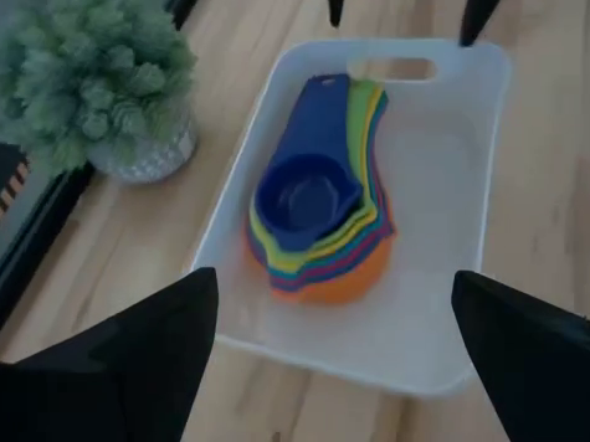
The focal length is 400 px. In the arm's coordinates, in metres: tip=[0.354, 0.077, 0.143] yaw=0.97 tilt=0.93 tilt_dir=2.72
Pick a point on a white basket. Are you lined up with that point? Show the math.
White basket: at (384, 342)
Where the gripper would land, going straight down: (387, 385)
Offset right in the picture: about 0.001 m
Offset up in the picture: about 0.024 m
Picture right, in the arm's axes = (cos(yaw), sin(yaw)) = (cos(0.97), sin(0.97)) = (0.565, 0.825)
Picture up, in the arm's axes = (-sin(yaw), cos(yaw)) = (-0.825, 0.565)
Move = offset right * picture right + offset up * picture up = 0.001 * (0.565, 0.825) + 0.024 * (-0.825, 0.565) = (-0.019, 0.014) m
Target = tip + move = (0.354, 0.077) + (-0.019, 0.014) = (0.335, 0.091) m
Length of the move = sqrt((-0.019)^2 + 0.014^2) = 0.024 m
Lined up (within 0.02 m)? 0.024 >= 0.02, so no
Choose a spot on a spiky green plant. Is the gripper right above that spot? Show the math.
Spiky green plant: at (88, 51)
Where the gripper would land, going straight down: (387, 385)
Offset right in the picture: about -0.147 m
Offset up in the picture: about 0.171 m
Picture right, in the arm's axes = (cos(yaw), sin(yaw)) = (cos(0.97), sin(0.97)) = (0.565, 0.825)
Picture up, in the arm's axes = (-sin(yaw), cos(yaw)) = (-0.825, 0.565)
Move = offset right * picture right + offset up * picture up = -0.147 * (0.565, 0.825) + 0.171 * (-0.825, 0.565) = (-0.224, -0.025) m
Target = tip + move = (0.354, 0.077) + (-0.224, -0.025) = (0.130, 0.052) m
Length of the move = sqrt((-0.224)^2 + (-0.025)^2) = 0.225 m
Lined up (within 0.02 m)? 0.225 >= 0.02, so no
